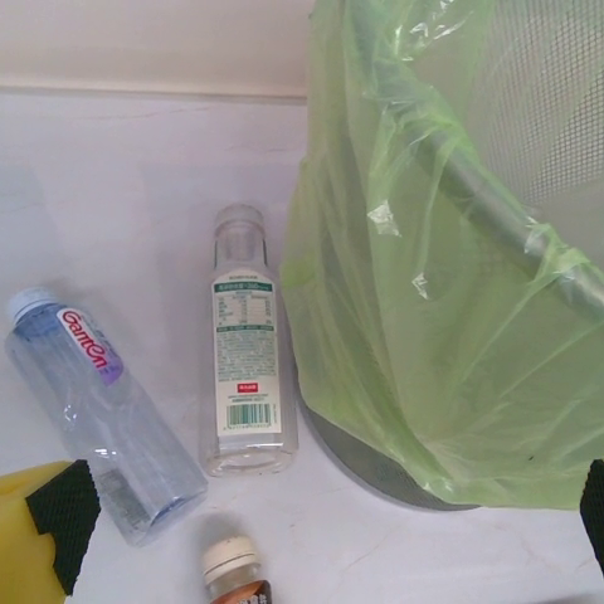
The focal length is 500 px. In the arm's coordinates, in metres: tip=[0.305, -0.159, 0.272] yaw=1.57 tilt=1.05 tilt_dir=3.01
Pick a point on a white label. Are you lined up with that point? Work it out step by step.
White label: pixel (248, 359)
Spot straight below the gripper: (246, 579)
Offset right in the picture: about -0.012 m
Offset up in the picture: about 0.119 m
Picture right, in the arm's axes = (cos(yaw), sin(yaw)) = (cos(1.57), sin(1.57)) = (0.001, 1.000)
Picture up, in the arm's axes = (-sin(yaw), cos(yaw)) = (-1.000, 0.001)
Move = offset right * picture right + offset up * picture up = -0.012 * (0.001, 1.000) + 0.119 * (-1.000, 0.001) = (-0.119, -0.012) m
Target = tip + move = (0.305, -0.159) + (-0.119, -0.012) = (0.186, -0.171) m
Length of the move = sqrt((-0.119)^2 + (-0.012)^2) = 0.120 m
Lined up (within 0.02 m)? 0.120 >= 0.02, so no
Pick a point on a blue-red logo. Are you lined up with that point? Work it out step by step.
Blue-red logo: pixel (84, 340)
Spot straight below the gripper: (246, 579)
Offset right in the picture: about -0.113 m
Offset up in the picture: about 0.128 m
Picture right, in the arm's axes = (cos(yaw), sin(yaw)) = (cos(1.57), sin(1.57)) = (0.001, 1.000)
Picture up, in the arm's axes = (-sin(yaw), cos(yaw)) = (-1.000, 0.001)
Move = offset right * picture right + offset up * picture up = -0.113 * (0.001, 1.000) + 0.128 * (-1.000, 0.001) = (-0.128, -0.113) m
Target = tip + move = (0.305, -0.159) + (-0.128, -0.113) = (0.177, -0.272) m
Length of the move = sqrt((-0.128)^2 + (-0.113)^2) = 0.171 m
Lined up (within 0.02 m)? 0.171 >= 0.02, so no
